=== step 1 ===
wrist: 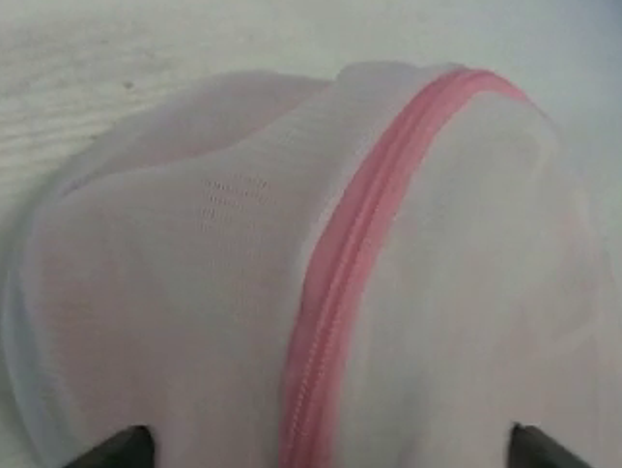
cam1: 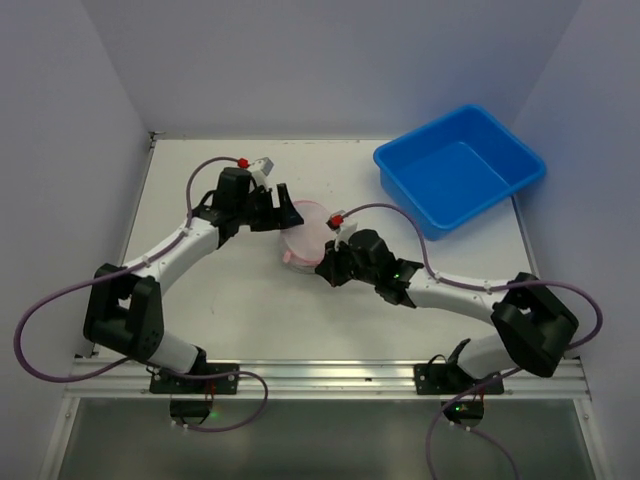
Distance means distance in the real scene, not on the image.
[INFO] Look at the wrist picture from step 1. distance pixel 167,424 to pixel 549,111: 0.26 metres
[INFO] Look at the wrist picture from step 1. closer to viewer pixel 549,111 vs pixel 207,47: pixel 207,47
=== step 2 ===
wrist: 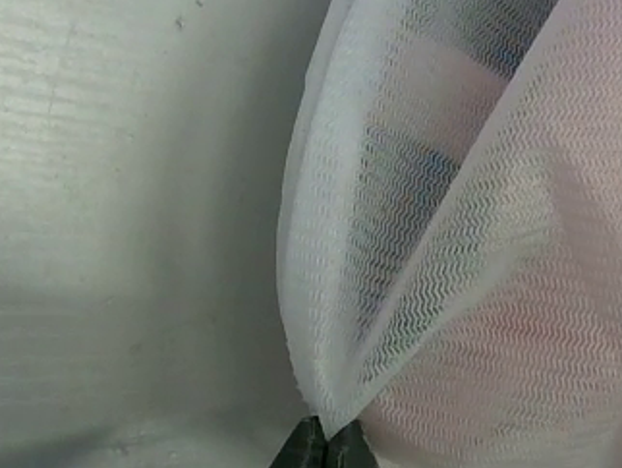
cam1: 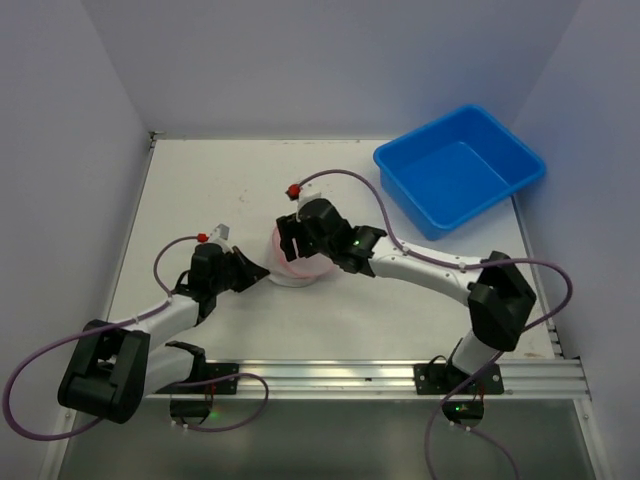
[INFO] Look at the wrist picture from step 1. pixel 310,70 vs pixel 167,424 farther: pixel 310,70
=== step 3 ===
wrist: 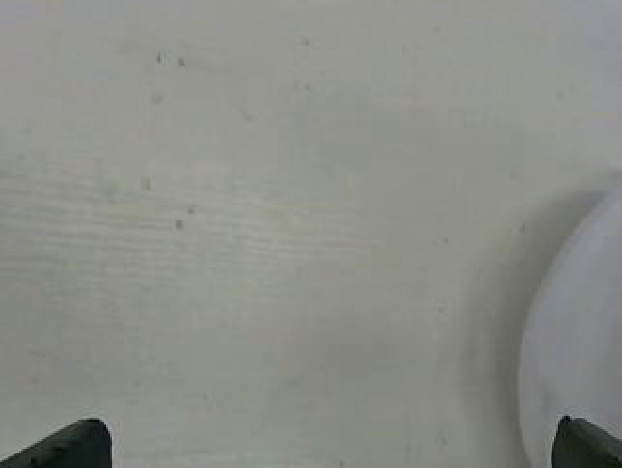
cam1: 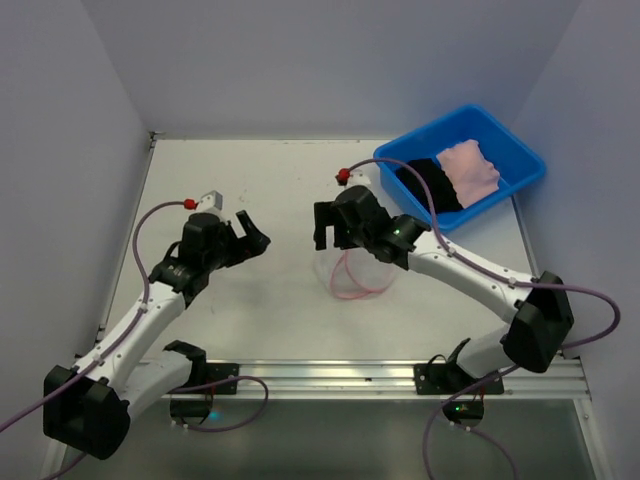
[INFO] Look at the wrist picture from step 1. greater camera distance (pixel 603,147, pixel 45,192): pixel 603,147
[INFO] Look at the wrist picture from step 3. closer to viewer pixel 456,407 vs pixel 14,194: pixel 14,194
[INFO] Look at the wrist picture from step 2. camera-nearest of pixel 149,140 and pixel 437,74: pixel 437,74
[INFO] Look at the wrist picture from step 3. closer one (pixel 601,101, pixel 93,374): pixel 93,374
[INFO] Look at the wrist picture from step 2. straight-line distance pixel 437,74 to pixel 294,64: 0.05 metres
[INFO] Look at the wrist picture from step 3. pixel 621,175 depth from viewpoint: 0.38 metres
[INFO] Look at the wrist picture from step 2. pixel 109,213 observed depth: 0.15 metres
